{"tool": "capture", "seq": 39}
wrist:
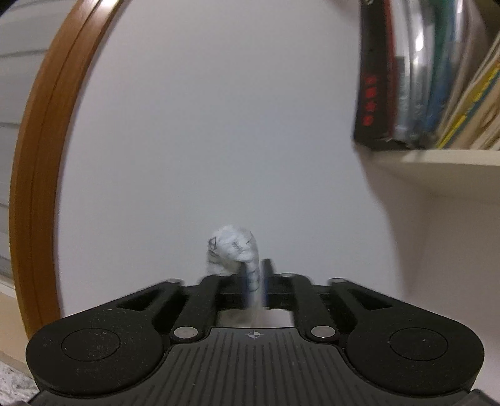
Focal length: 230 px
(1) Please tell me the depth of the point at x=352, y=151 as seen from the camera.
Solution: 31.9 cm
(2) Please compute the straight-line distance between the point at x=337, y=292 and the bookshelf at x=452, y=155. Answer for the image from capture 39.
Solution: 25.5 cm
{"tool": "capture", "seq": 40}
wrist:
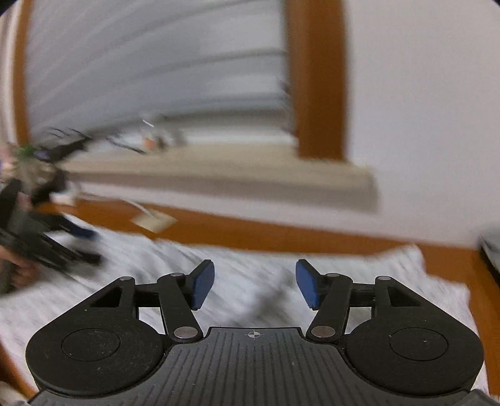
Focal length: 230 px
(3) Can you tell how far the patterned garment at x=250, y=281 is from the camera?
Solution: 26.4 cm
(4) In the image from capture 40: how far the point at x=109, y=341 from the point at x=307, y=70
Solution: 32.9 cm
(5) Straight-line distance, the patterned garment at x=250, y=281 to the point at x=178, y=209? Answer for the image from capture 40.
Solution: 26.3 cm
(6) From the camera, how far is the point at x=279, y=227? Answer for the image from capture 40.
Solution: 38.6 cm
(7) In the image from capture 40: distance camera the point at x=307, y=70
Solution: 26.5 cm
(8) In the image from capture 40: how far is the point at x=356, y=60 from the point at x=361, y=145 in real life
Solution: 11.7 cm
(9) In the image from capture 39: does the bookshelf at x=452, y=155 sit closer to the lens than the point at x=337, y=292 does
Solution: no
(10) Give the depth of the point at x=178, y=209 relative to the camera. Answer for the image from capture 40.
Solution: 46.2 cm
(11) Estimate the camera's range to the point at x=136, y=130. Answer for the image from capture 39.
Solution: 21.7 cm
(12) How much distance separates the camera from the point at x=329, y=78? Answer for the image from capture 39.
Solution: 28.6 cm
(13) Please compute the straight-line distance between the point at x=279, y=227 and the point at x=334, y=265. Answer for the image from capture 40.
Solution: 13.3 cm
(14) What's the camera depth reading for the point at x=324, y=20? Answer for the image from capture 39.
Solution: 26.7 cm
